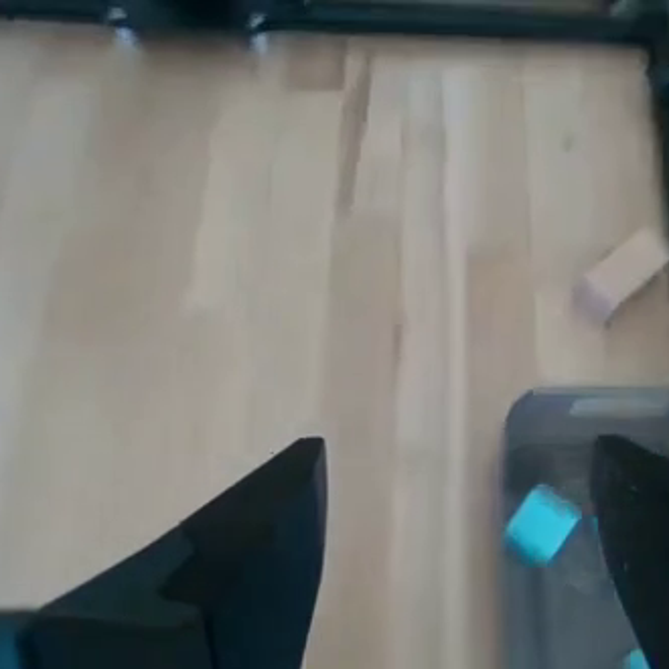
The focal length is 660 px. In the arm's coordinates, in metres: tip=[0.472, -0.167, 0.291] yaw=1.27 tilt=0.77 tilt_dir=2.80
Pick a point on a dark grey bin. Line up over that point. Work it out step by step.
Dark grey bin: at (562, 605)
Spot straight below the gripper: (401, 604)
Gap right in the picture: about 0.095 m
Gap up in the picture: about -0.001 m
Picture right, in the arm's axes = (cos(yaw), sin(yaw)) = (cos(1.27), sin(1.27)) = (0.296, 0.955)
Picture up, in the arm's axes = (-sin(yaw), cos(yaw)) = (-0.955, 0.296)
Move = gap right * picture right + gap up * picture up = 0.095 * (0.296, 0.955) + (-0.001) * (-0.955, 0.296) = (0.029, 0.090) m
Target = tip + move = (0.472, -0.167) + (0.029, 0.090) = (0.501, -0.077) m
Length of the move = sqrt(0.029^2 + 0.090^2) = 0.095 m
Lined up to begin with (within 0.02 m)? 0.095 >= 0.02, so no
